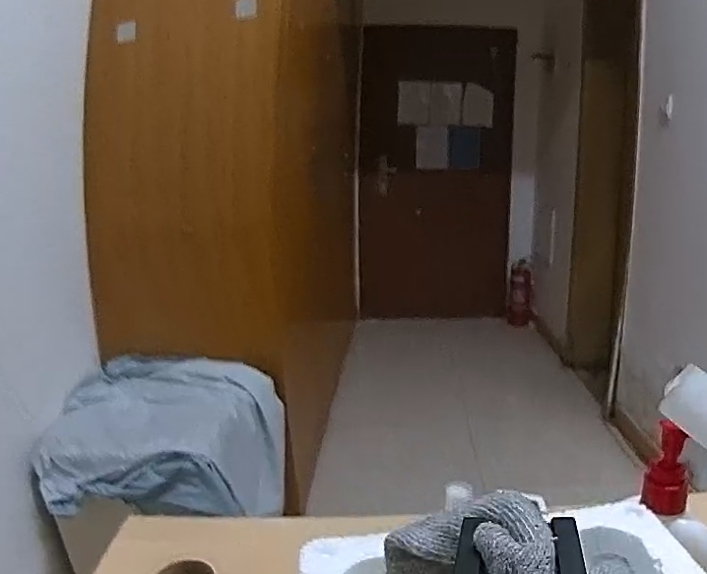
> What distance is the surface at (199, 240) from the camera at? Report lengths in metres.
1.671 m
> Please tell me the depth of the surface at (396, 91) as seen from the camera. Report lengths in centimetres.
399.6 cm
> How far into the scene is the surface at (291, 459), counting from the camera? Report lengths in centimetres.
179.3 cm
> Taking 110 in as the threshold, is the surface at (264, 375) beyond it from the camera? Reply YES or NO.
NO
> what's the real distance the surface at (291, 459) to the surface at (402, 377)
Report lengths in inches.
55.6 in
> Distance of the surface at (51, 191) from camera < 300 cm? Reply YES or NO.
YES
